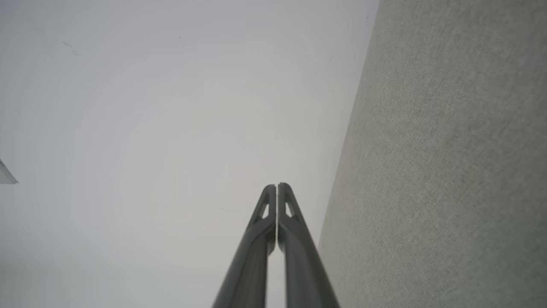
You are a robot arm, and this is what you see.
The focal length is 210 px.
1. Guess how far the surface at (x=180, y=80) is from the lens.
47.4 centimetres
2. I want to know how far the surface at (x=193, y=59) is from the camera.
46.1 centimetres
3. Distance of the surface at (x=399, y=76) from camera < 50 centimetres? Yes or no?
yes
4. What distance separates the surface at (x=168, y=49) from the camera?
44.7 centimetres
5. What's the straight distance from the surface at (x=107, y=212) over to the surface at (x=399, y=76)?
75.7 centimetres
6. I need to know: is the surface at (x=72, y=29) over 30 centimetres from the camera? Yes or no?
yes
